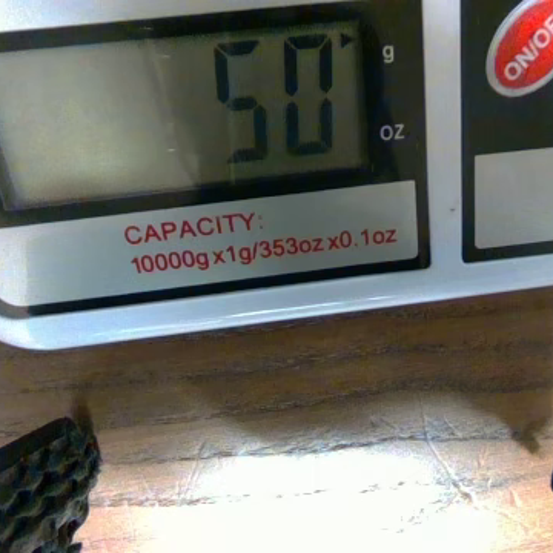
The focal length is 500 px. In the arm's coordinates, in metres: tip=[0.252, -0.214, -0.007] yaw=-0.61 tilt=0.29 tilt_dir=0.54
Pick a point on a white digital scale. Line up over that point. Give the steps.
White digital scale: pixel (192, 166)
Where the gripper would land: (318, 434)
Gap right in the picture ≈ -0.020 m
Gap up in the picture ≈ 0.053 m
Picture right, in the arm's axes = (cos(yaw), sin(yaw)) = (cos(-0.61), sin(-0.61)) = (0.820, -0.573)
Picture up, in the arm's axes = (-sin(yaw), cos(yaw)) = (0.573, 0.820)
Move = gap right * picture right + gap up * picture up = -0.020 * (0.820, -0.573) + 0.053 * (0.573, 0.820) = (0.014, 0.055) m
Target = tip + move = (0.252, -0.214) + (0.014, 0.055) = (0.266, -0.159) m
Distance to move = sqrt(0.014^2 + 0.055^2) = 0.057 m
Lined up before moving (within 0.02 m)? 0.057 >= 0.02, so no
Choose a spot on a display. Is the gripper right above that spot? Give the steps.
Display: pixel (128, 117)
Where the gripper would land: (318, 434)
Gap right in the picture ≈ -0.029 m
Gap up in the picture ≈ 0.059 m
Picture right, in the arm's axes = (cos(yaw), sin(yaw)) = (cos(-0.61), sin(-0.61)) = (0.820, -0.573)
Picture up, in the arm's axes = (-sin(yaw), cos(yaw)) = (0.573, 0.820)
Move = gap right * picture right + gap up * picture up = -0.029 * (0.820, -0.573) + 0.059 * (0.573, 0.820) = (0.010, 0.065) m
Target = tip + move = (0.252, -0.214) + (0.010, 0.065) = (0.262, -0.149) m
Distance to move = sqrt(0.010^2 + 0.065^2) = 0.066 m
Lined up (within 0.02 m)? 0.066 >= 0.02, so no
